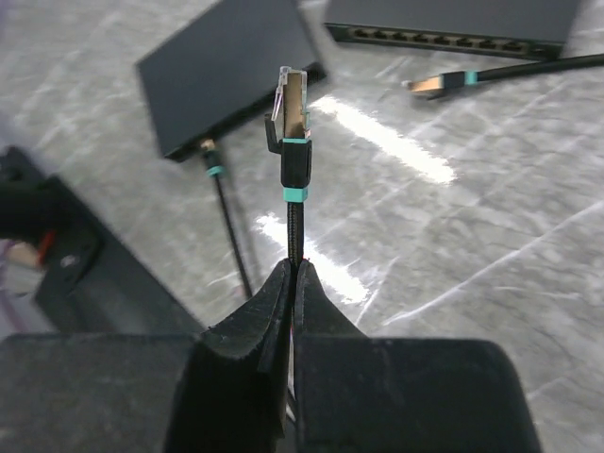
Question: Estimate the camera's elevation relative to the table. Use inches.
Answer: ~10.5 inches.

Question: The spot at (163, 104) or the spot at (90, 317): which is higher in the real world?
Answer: The spot at (163, 104).

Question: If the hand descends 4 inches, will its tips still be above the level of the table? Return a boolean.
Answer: True.

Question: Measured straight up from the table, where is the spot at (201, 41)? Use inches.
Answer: ~1.0 inches.

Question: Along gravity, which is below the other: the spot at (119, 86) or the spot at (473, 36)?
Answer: The spot at (119, 86).

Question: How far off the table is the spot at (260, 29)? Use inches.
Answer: ~1.0 inches.

